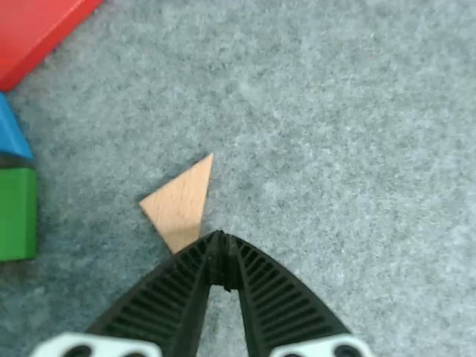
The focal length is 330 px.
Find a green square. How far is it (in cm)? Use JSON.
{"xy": [17, 181], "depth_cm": 12.8}
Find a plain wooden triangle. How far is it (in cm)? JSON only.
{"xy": [174, 207], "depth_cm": 12.9}
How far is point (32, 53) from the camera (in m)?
0.137
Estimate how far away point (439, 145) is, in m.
0.145
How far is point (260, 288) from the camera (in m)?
0.094
